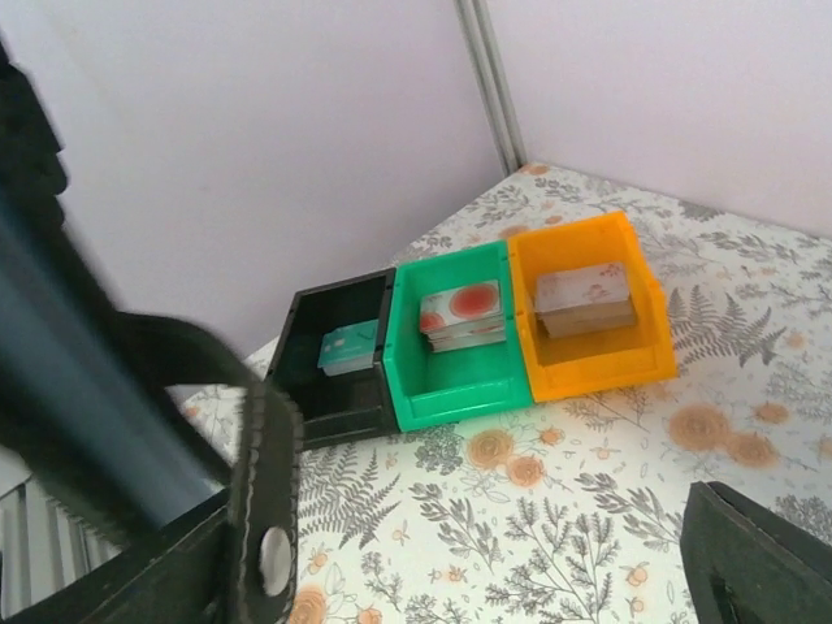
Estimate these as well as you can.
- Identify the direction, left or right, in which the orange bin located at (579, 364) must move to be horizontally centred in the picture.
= left
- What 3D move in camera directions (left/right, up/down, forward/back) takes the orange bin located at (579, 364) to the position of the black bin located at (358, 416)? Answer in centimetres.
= left 19.2, down 5.0, forward 3.6
